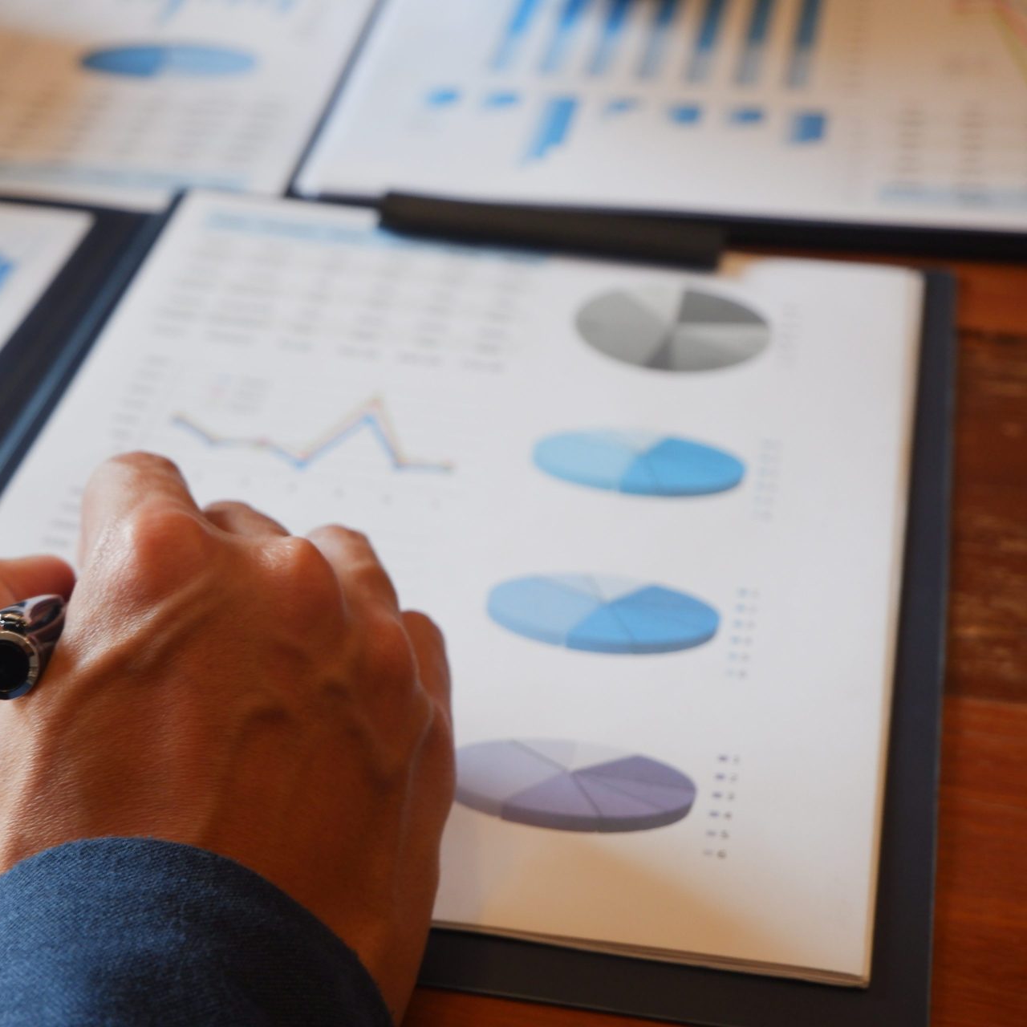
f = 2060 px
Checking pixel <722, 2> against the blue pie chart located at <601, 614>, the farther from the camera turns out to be pixel <722, 2>.
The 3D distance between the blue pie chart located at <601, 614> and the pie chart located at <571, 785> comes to 1.9 inches.
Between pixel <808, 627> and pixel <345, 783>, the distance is 4.6 inches.
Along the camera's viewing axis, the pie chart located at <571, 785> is 16.6 inches out.
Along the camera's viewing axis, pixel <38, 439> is 20.1 inches out.
